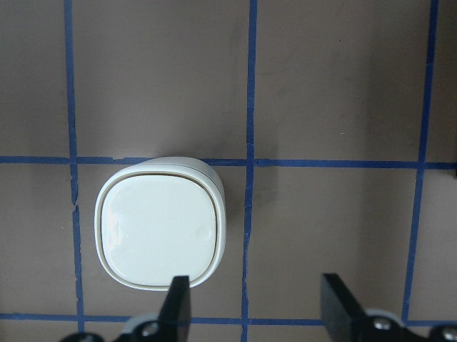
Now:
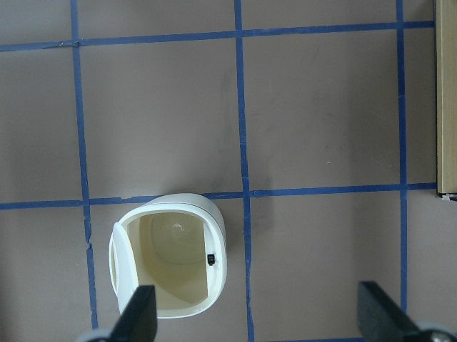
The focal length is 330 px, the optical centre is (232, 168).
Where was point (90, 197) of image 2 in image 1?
[78, 154]
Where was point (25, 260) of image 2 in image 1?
[5, 219]
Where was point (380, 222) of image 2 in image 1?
[391, 202]
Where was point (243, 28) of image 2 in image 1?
out of view
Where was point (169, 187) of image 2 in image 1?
[165, 150]
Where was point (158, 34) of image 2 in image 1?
out of view
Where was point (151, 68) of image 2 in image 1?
[152, 12]
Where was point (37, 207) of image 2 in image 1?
[19, 163]
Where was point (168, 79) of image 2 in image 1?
[170, 27]
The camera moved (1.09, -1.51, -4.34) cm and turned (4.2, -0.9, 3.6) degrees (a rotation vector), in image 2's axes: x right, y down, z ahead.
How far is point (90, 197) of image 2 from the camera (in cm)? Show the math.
Same point in image 1: (78, 154)
Lens distortion: small
Without the rotation = (78, 154) rotated by (-4.2, 0.9, -3.6) degrees = (84, 188)
Disparity in y = 188 − 197 = -9 px, too small to triangulate
Depth ≈ 49.6 cm
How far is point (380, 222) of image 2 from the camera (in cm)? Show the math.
Same point in image 1: (391, 202)
Lens distortion: small
Without the rotation = (391, 202) rotated by (-4.2, 0.9, -3.6) degrees = (402, 217)
Disparity in x = 402 − 380 = 22 px
Pixels from centre = 402 − 232 = 170 px
Depth = (focal length × move right − pixels from centre × move ahead) ÷ disparity = (330 × 1.09 − 170 × (-4.34)) ÷ 22 = (359.7 − (-737.8)) ÷ 22 = 1097.5 ÷ 22 = 49.9 cm
